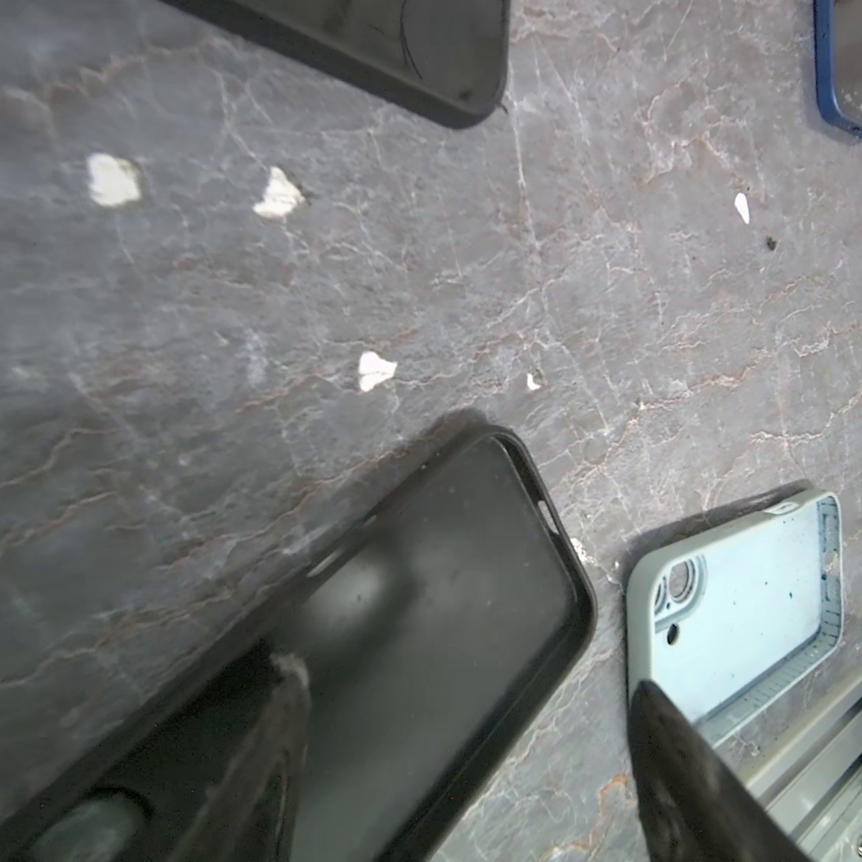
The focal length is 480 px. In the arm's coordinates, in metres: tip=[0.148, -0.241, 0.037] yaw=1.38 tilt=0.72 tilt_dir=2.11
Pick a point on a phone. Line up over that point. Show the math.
Phone: pixel (852, 115)
Spot straight below the gripper: (393, 642)
Offset right in the picture: about 0.246 m
Offset up in the picture: about 0.197 m
Picture right, in the arm's axes = (cos(yaw), sin(yaw)) = (cos(1.38), sin(1.38)) = (0.190, 0.982)
Picture up, in the arm's axes = (-sin(yaw), cos(yaw)) = (-0.982, 0.190)
Move = offset right * picture right + offset up * picture up = 0.246 * (0.190, 0.982) + 0.197 * (-0.982, 0.190) = (-0.147, 0.279) m
Goal = tip + move = (0.148, -0.241) + (-0.147, 0.279) = (0.001, 0.038) m
Length of the move = sqrt((-0.147)^2 + 0.279^2) = 0.315 m
Lined up already (within 0.02 m)? 0.315 >= 0.02, so no
